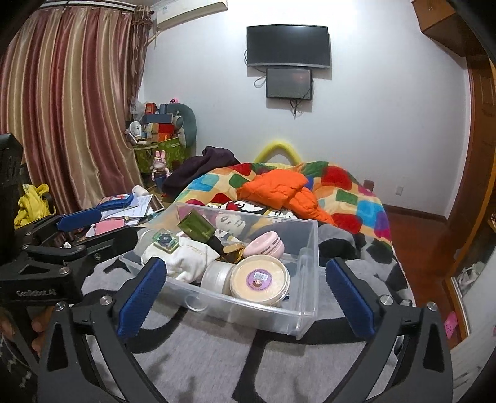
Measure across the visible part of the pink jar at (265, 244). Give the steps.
Physical size ≈ 5.6 cm
Edges: (248, 244), (284, 245)
Apparent size = sqrt((284 - 248)^2 + (245 - 244)^2) = 36 px
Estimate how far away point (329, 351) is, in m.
0.170
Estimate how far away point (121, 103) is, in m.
1.498
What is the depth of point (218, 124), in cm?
179.8
